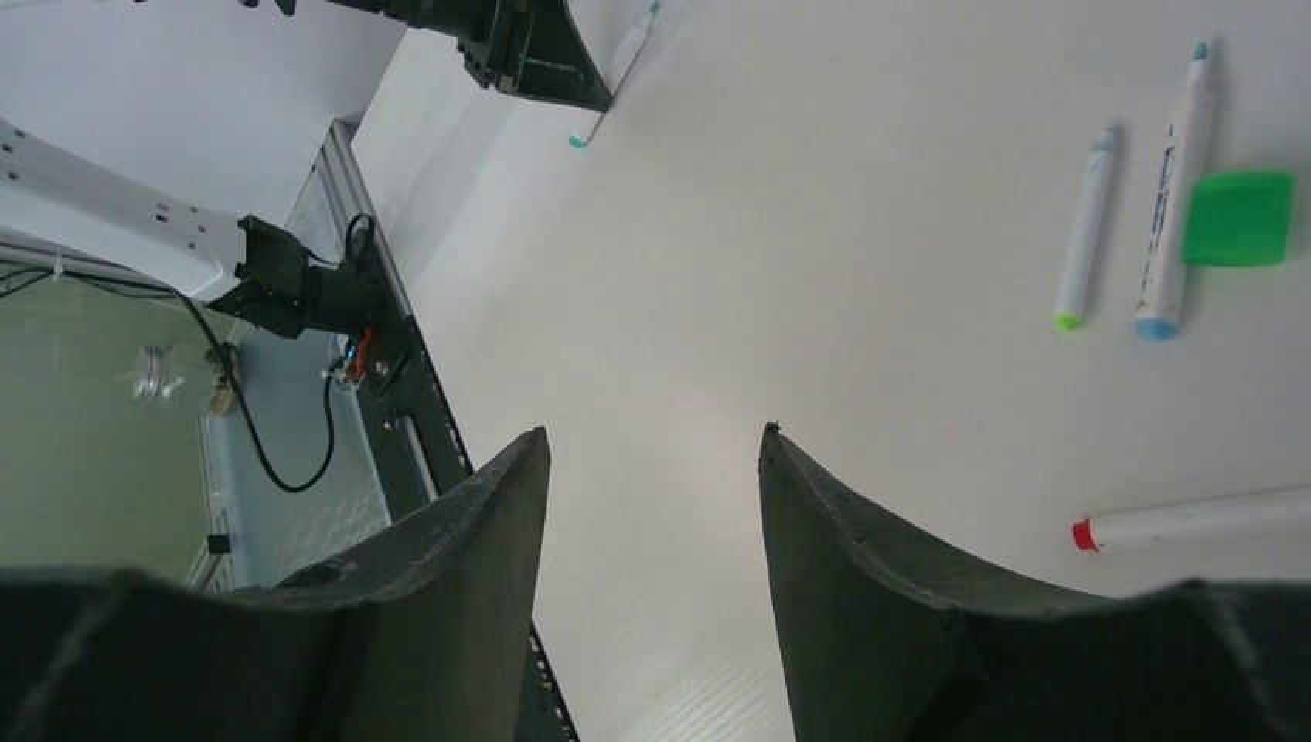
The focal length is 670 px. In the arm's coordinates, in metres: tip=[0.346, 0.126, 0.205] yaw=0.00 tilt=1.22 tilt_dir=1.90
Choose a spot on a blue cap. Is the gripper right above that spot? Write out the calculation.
Blue cap: at (1154, 331)
Going straight down, the gripper lands at: (943, 477)
Gap right in the image ≈ 0.083 m
Gap up in the image ≈ 0.050 m
Image right, in the arm's axes = (cos(yaw), sin(yaw)) = (cos(0.00), sin(0.00)) = (1.000, 0.000)
Image up, in the arm's axes = (-sin(yaw), cos(yaw)) = (0.000, 1.000)
Move = gap right * image right + gap up * image up = 0.083 * (1.000, 0.000) + 0.050 * (0.000, 1.000) = (0.083, 0.050) m
Target = tip + move = (0.346, 0.126) + (0.083, 0.050) = (0.429, 0.176) m
Length of the move = sqrt(0.083^2 + 0.050^2) = 0.097 m
Lined up (within 0.02 m)? 0.097 >= 0.02, so no
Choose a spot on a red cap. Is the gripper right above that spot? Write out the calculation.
Red cap: at (1086, 541)
Going straight down, the gripper lands at: (943, 477)
Gap right in the image ≈ 0.053 m
Gap up in the image ≈ -0.026 m
Image right, in the arm's axes = (cos(yaw), sin(yaw)) = (cos(0.00), sin(0.00)) = (1.000, 0.000)
Image up, in the arm's axes = (-sin(yaw), cos(yaw)) = (0.000, 1.000)
Move = gap right * image right + gap up * image up = 0.053 * (1.000, 0.000) + (-0.026) * (0.000, 1.000) = (0.053, -0.026) m
Target = tip + move = (0.346, 0.126) + (0.053, -0.026) = (0.399, 0.100) m
Length of the move = sqrt(0.053^2 + (-0.026)^2) = 0.059 m
Lined up (within 0.02 m)? 0.059 >= 0.02, so no
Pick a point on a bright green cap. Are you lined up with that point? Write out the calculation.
Bright green cap: at (1240, 215)
Going straight down, the gripper lands at: (943, 477)
Gap right in the image ≈ 0.112 m
Gap up in the image ≈ 0.085 m
Image right, in the arm's axes = (cos(yaw), sin(yaw)) = (cos(0.00), sin(0.00)) = (1.000, 0.000)
Image up, in the arm's axes = (-sin(yaw), cos(yaw)) = (0.000, 1.000)
Move = gap right * image right + gap up * image up = 0.112 * (1.000, 0.000) + 0.085 * (0.000, 1.000) = (0.112, 0.085) m
Target = tip + move = (0.346, 0.126) + (0.112, 0.085) = (0.458, 0.211) m
Length of the move = sqrt(0.112^2 + 0.085^2) = 0.141 m
Lined up (within 0.02 m)? 0.141 >= 0.02, so no
